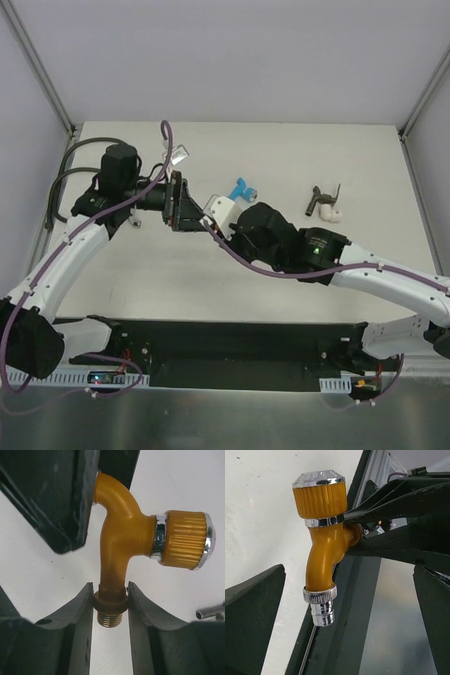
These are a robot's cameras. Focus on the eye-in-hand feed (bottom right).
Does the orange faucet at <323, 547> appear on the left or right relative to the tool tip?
left
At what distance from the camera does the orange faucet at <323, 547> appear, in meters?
0.156
